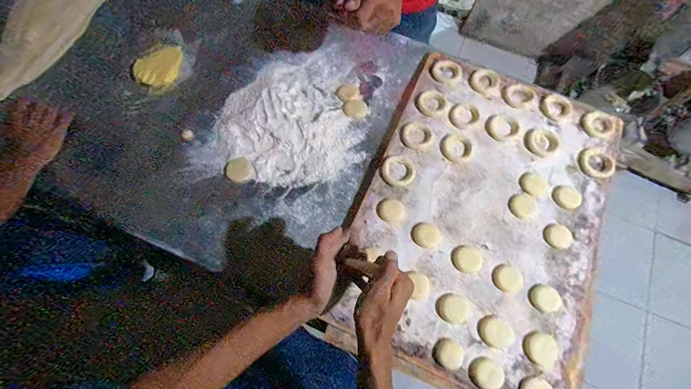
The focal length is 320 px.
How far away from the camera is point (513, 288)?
546 millimetres

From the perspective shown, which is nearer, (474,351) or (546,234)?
(474,351)

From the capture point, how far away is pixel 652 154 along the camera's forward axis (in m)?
1.800

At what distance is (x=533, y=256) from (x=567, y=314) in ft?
0.341

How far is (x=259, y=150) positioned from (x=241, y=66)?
0.700 feet

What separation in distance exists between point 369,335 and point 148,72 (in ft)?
2.238

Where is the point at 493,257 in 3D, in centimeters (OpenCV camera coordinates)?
(26.6, 11.2, 56.5)

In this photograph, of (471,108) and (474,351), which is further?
(471,108)

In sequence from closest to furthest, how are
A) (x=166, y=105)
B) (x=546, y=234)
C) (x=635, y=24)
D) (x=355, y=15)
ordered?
(x=546, y=234) < (x=166, y=105) < (x=355, y=15) < (x=635, y=24)

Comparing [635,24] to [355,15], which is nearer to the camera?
[355,15]

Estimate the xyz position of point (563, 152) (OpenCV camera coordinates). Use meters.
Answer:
(0.440, -0.086, 0.636)

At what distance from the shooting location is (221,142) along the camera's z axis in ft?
2.119

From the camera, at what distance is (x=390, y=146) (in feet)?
2.065

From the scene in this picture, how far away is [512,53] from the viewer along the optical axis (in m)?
1.927

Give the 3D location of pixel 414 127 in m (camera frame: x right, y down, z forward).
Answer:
(0.142, -0.138, 0.646)

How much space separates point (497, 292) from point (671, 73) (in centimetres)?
154.4

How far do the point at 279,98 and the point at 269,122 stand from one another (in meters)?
0.059

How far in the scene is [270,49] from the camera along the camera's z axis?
0.711 metres

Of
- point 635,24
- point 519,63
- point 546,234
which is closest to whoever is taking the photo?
point 546,234

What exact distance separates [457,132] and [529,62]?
1658 millimetres

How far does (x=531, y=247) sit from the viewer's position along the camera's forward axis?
57.3 cm

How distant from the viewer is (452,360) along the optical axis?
507 millimetres

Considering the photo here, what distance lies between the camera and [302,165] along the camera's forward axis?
25.00 inches
